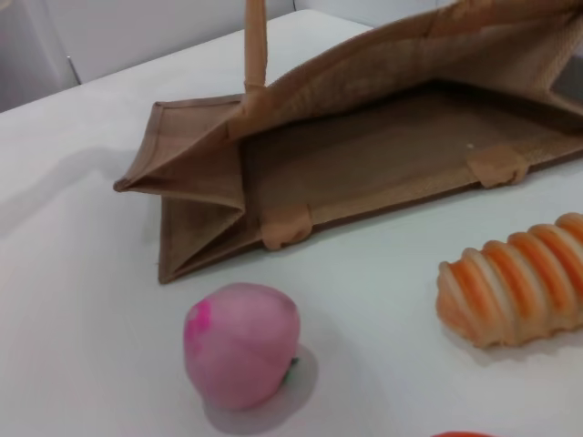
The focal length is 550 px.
From where this photo was taken, how far away is the pink peach-like fruit? Reply in plain English.
Answer: Depth: 245 mm.
